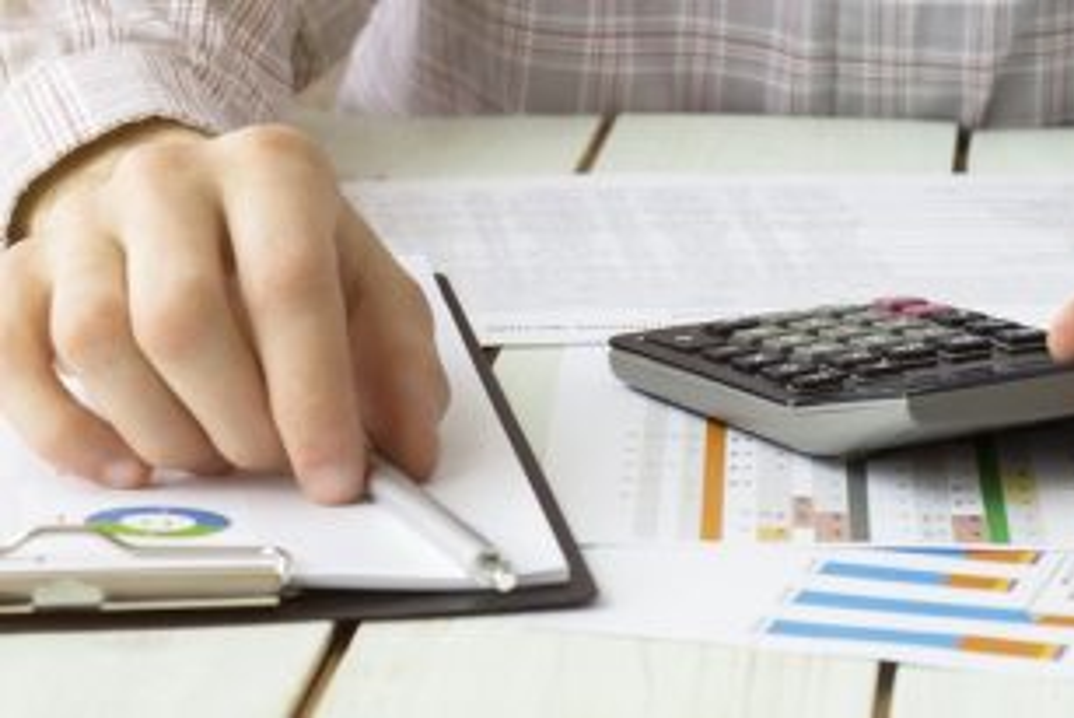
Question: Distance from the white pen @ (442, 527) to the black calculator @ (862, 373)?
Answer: Around 0.14m

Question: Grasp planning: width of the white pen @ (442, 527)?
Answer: Around 0.01m

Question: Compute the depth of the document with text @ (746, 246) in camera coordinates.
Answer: Around 1.45m

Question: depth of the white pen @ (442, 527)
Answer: Around 1.12m

